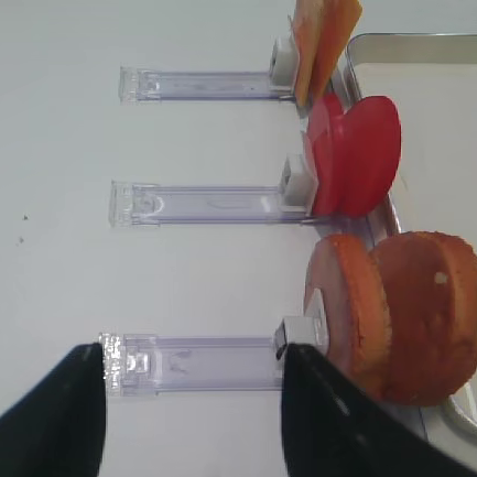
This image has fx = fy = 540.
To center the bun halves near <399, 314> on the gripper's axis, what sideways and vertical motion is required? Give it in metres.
0.112 m to the right; 0.072 m down
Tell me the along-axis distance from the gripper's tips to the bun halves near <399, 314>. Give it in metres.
0.150 m
